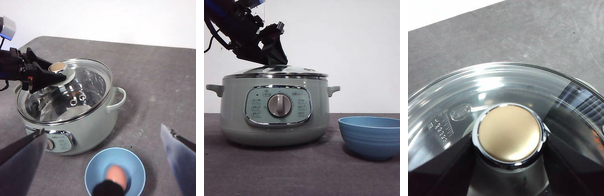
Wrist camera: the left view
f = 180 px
Q1. Am I to the right of the egg seen at (116, 175), meaning I should slide left?
A1. No.

Q2. How far forward of the tool tip is the egg seen at (116, 175), along the tool axis, in centimetres? Just the number.
A2. 17.8

